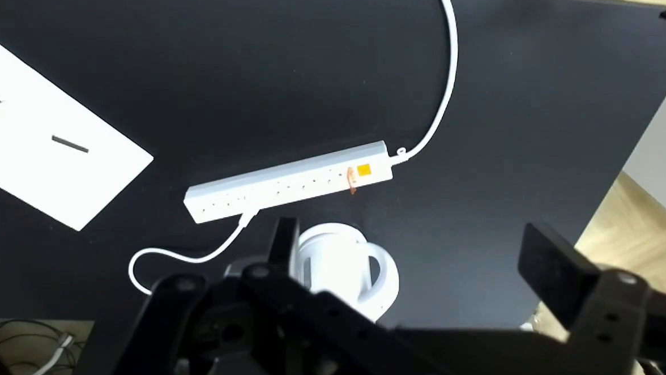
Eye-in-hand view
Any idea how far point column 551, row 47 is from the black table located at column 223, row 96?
~0.457 meters
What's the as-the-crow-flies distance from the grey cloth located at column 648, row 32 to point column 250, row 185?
I can't answer that: there isn't a grey cloth in the photo.
